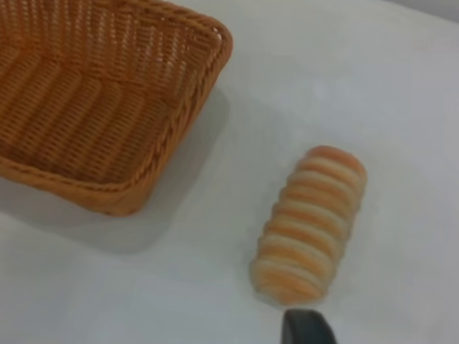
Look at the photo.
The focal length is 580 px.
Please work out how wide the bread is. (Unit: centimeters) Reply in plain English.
The physical width of the bread comes out to 6.4cm.
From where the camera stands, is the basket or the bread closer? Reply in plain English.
Weighing the basket against the bread for camera distance, the nearer is the bread.
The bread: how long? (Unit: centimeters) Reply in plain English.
The actual length of the bread is close to 14.4cm.
